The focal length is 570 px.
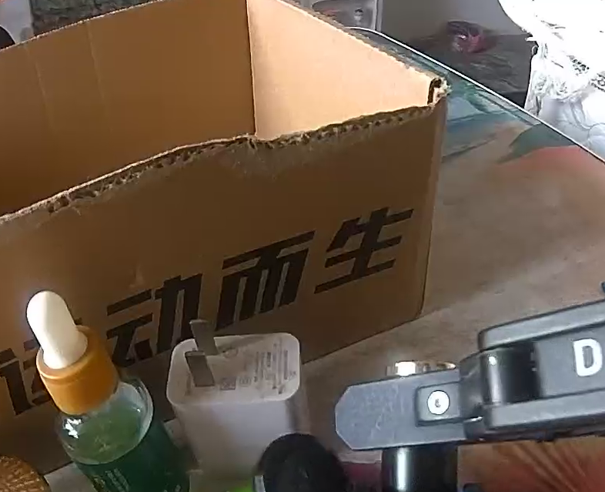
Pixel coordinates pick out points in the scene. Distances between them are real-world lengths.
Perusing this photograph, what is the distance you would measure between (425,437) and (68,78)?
312 mm

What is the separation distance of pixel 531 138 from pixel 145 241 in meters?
0.32

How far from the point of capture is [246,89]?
1.269 feet

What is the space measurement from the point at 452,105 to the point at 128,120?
24.7cm

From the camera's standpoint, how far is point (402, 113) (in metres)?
0.18

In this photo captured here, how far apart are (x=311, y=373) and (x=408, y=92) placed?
0.392 ft

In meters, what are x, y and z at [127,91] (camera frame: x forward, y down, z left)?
(0.352, -0.102, 0.115)

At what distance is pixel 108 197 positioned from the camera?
0.510 feet

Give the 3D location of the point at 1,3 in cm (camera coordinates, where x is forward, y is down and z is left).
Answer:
(83.6, -43.9, 53.3)

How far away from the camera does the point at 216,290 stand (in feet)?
0.64

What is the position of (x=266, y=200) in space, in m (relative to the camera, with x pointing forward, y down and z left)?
(0.180, -0.014, 0.011)

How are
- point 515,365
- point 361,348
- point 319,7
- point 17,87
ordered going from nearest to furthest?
point 515,365 → point 361,348 → point 17,87 → point 319,7

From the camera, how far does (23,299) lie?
16.0cm

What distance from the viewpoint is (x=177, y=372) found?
182 millimetres

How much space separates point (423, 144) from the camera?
19.2 centimetres

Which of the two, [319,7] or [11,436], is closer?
[11,436]

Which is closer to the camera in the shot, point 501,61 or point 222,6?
point 222,6

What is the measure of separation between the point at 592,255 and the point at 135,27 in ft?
0.99

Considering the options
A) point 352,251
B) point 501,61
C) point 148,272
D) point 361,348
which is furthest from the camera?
point 501,61

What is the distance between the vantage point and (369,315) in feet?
0.79

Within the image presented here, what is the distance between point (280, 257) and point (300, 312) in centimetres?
3.1

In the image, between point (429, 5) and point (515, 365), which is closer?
point (515, 365)

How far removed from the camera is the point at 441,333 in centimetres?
25.1
